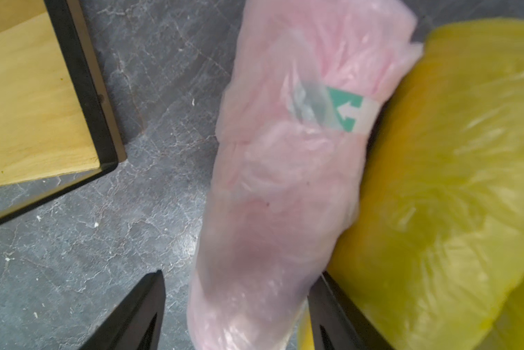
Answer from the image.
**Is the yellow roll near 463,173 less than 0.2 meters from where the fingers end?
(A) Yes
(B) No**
(A)

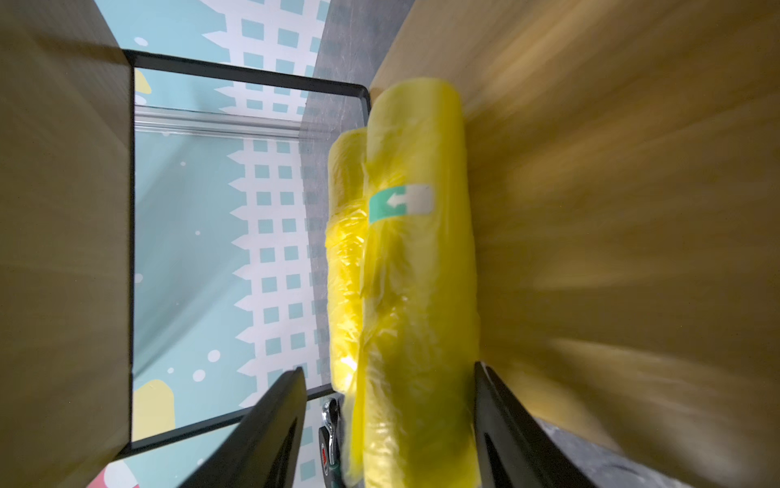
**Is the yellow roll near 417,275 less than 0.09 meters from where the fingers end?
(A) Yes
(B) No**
(A)

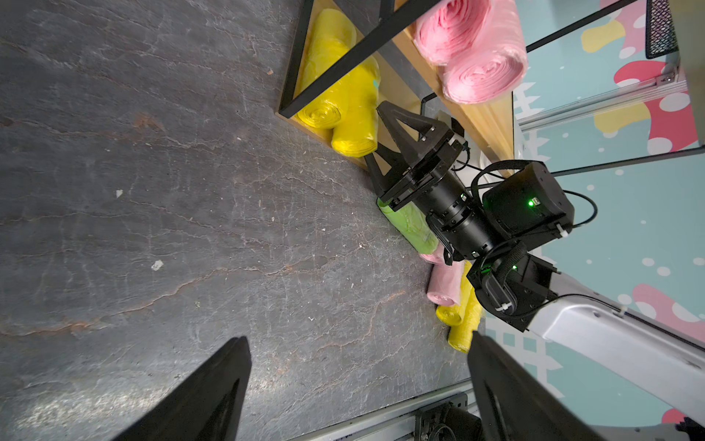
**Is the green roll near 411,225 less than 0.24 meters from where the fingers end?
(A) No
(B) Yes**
(A)

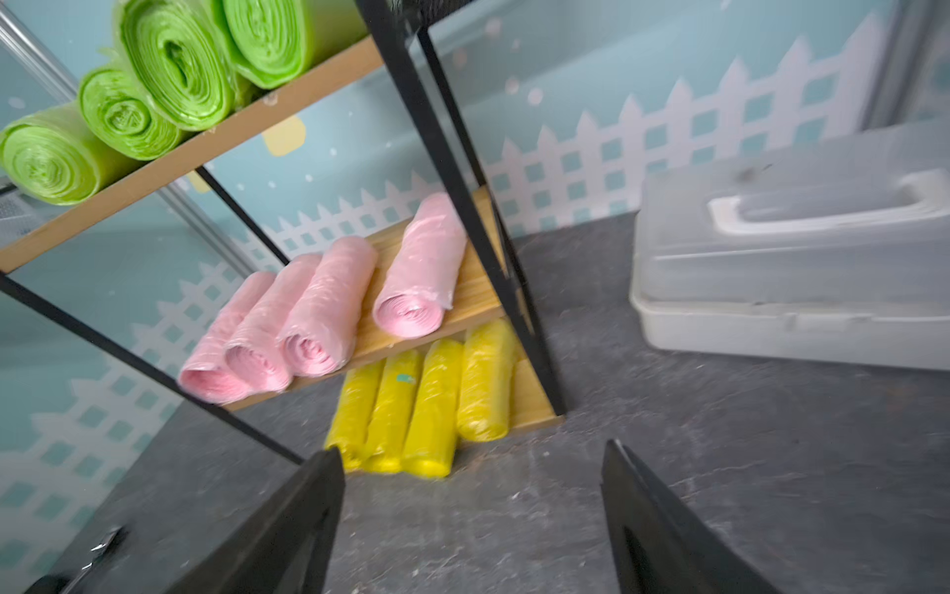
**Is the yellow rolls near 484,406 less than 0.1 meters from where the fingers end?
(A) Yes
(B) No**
(B)

